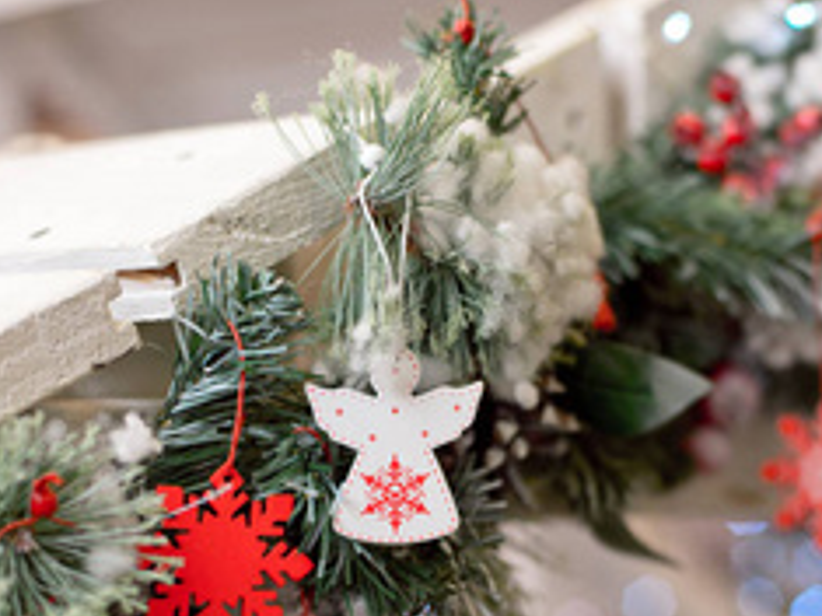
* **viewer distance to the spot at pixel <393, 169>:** 58 cm
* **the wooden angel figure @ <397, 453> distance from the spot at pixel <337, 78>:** 11 cm
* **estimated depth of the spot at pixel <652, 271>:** 74 cm
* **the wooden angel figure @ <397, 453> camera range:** 57 cm
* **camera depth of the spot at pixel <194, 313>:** 57 cm
